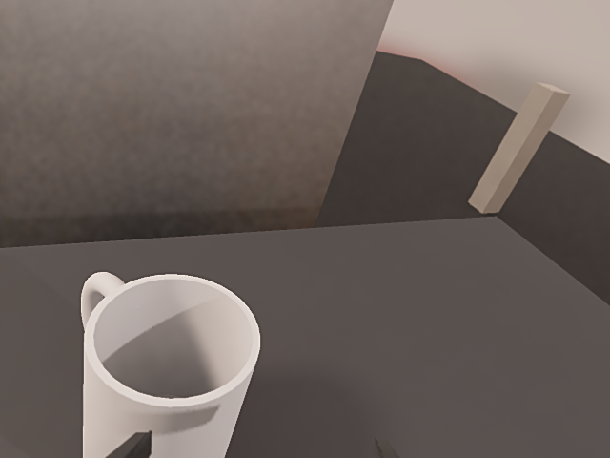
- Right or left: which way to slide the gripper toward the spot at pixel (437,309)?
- right
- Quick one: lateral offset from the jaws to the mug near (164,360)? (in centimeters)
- left by 5.8 cm
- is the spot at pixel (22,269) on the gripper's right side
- no
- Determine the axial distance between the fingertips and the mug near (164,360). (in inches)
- 3.8 in
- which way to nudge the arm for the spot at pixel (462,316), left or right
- right
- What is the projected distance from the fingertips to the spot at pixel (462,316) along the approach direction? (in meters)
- 0.249 m
